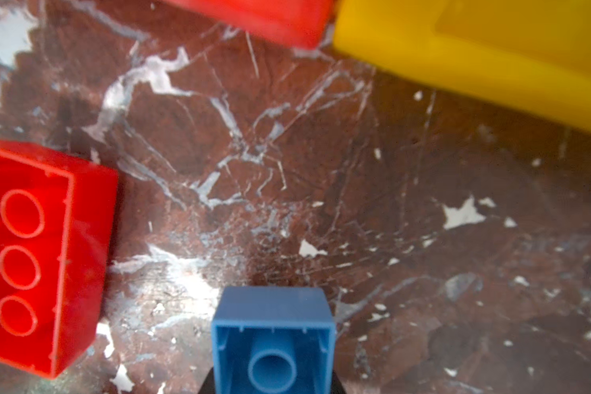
Along the camera's viewing axis, the yellow bin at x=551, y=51 is 4 cm out.
Seen from the wrist camera, the yellow bin is offset from the fingertips by 5 cm right.
In the gripper frame, the vertical correction needed to align with the yellow bin is 9 cm up.
